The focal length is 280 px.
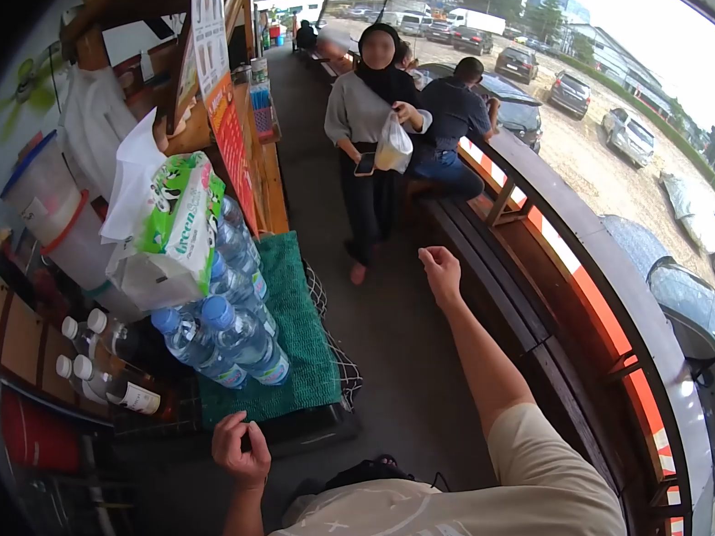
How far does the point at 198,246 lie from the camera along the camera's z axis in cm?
24.0

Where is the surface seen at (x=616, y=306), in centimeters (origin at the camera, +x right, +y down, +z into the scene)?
(130.5, 18.6, 96.2)

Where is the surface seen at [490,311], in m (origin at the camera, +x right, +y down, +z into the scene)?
(0.653, 0.212, 1.269)

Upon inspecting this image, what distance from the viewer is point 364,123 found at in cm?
110.9

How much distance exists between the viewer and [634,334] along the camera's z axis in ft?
2.849

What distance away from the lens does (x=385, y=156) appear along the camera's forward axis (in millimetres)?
974

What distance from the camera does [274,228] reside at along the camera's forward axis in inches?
40.01

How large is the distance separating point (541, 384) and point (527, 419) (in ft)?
3.374

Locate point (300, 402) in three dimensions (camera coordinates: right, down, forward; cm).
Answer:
(-9.4, 21.3, 40.7)

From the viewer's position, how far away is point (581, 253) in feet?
3.934

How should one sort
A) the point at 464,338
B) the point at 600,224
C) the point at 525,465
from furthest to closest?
the point at 600,224 → the point at 464,338 → the point at 525,465

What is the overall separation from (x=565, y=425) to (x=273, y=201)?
1680 mm

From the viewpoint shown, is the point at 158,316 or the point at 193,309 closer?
the point at 158,316

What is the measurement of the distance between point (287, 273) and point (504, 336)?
1.098m

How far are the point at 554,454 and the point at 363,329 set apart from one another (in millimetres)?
1528

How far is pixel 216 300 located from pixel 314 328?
0.267m

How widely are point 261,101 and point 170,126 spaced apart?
0.554 meters

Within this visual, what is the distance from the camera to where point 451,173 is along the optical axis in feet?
5.836

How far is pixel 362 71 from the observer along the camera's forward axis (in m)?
1.036

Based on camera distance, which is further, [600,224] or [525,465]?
[600,224]

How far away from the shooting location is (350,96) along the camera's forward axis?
1.044m

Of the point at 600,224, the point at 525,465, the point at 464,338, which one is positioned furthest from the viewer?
the point at 600,224
